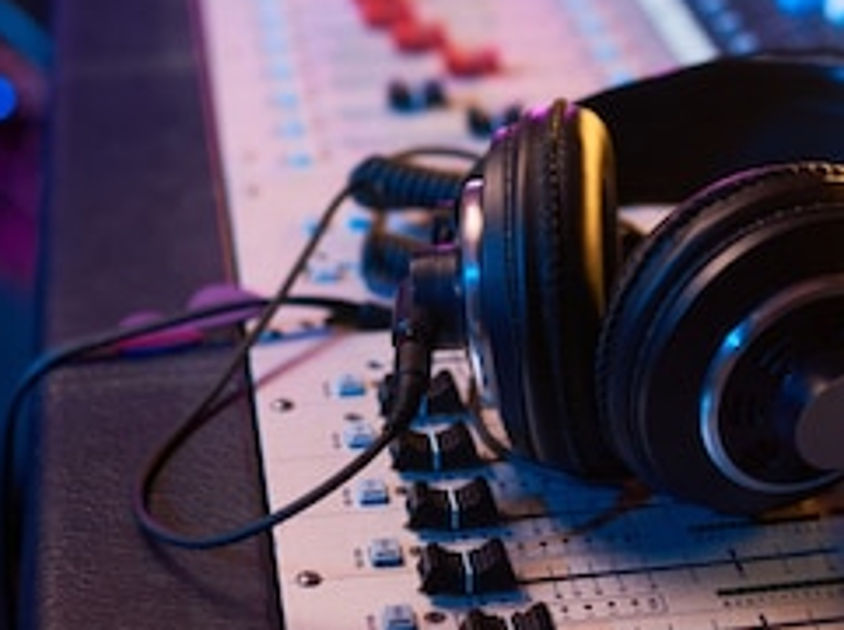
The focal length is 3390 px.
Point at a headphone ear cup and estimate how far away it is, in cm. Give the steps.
Location: (548, 281)
Edge pixels: (548, 463), (555, 103)
Size in pixels = √((555 - 548)² + (463 - 103)²) = 360 px
Real size ≈ 9.6 cm
Distance = focal length · real size / size in pixels = 3390 · 9.6 / 360 = 90.4 cm
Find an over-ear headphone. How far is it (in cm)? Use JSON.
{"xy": [744, 274], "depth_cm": 87.7}
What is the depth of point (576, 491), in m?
0.95
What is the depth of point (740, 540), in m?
0.93
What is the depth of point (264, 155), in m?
1.15
